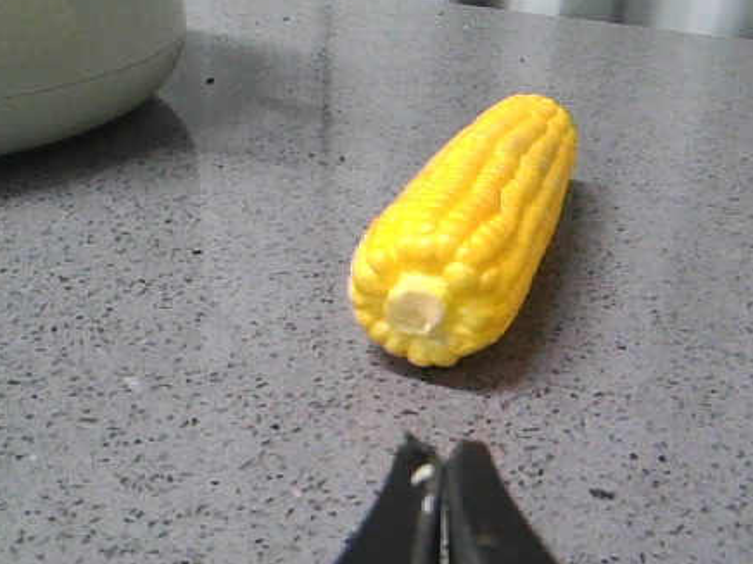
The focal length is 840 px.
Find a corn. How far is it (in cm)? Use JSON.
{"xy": [444, 264], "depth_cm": 22.0}
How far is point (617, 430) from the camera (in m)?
0.23
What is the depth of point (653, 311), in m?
0.28
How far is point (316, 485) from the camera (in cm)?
20.3
